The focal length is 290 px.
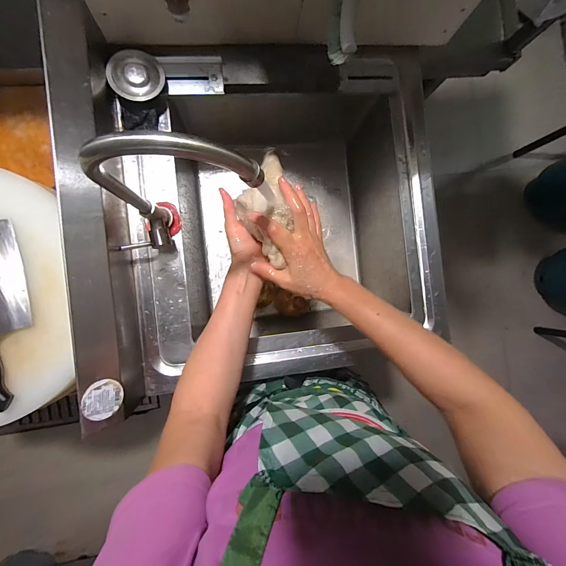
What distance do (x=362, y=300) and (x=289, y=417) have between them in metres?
0.166

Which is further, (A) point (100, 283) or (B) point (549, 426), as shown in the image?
(B) point (549, 426)

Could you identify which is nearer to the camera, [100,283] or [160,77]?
[100,283]

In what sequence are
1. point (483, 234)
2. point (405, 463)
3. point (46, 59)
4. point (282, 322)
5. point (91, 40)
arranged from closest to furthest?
point (405, 463) → point (46, 59) → point (91, 40) → point (282, 322) → point (483, 234)

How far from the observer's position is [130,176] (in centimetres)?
47.4

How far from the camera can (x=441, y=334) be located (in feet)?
1.782

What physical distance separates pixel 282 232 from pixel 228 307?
126 millimetres

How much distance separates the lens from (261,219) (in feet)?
1.221

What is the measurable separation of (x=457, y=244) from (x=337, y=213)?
115.9cm

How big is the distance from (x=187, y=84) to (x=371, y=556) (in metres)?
0.619

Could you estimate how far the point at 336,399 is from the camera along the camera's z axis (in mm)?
385

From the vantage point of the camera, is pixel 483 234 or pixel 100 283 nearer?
pixel 100 283

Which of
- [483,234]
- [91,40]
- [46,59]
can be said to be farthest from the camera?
[483,234]

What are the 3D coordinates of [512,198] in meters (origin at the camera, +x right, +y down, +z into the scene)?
(1.099, -0.406, 1.397)

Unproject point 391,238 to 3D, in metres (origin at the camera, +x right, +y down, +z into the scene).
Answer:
(0.218, -0.089, 0.586)

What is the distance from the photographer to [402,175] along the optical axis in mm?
543

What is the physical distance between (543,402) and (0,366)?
2.144 m

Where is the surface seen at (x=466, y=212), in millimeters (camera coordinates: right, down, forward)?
(936, -359, 1488)

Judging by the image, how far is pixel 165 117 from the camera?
19.21 inches

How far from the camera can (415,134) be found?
1.768 ft

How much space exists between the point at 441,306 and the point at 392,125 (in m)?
0.346

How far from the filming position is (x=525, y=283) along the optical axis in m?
1.500

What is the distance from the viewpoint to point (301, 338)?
516mm
